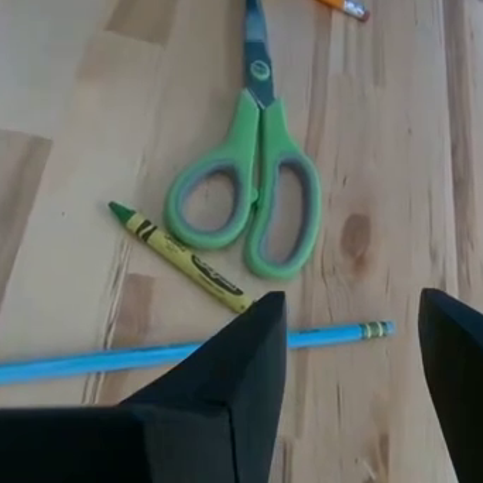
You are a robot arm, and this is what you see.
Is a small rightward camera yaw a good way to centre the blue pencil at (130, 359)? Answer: no
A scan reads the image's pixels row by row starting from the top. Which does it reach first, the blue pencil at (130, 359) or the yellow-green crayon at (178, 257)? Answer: the yellow-green crayon
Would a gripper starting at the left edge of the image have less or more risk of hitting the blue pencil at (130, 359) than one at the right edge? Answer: more
